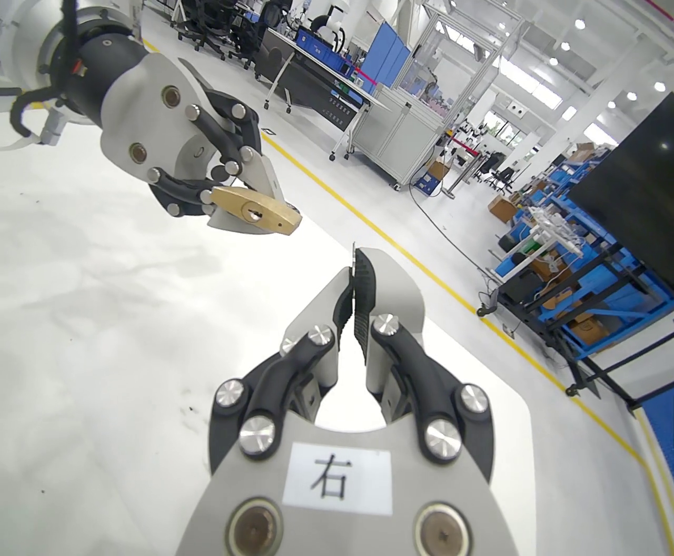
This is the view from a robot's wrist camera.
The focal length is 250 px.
- Looking at this photo, what's the depth of the padlock at 258,210? [centimetres] Roughly is fine.
- Its depth is about 14 cm.
- narrower than 4 cm, the padlock at 258,210?
- Yes.
- longest dimension the padlock at 258,210
[centimetres] Roughly is fine.
- It measures roughly 5 cm.
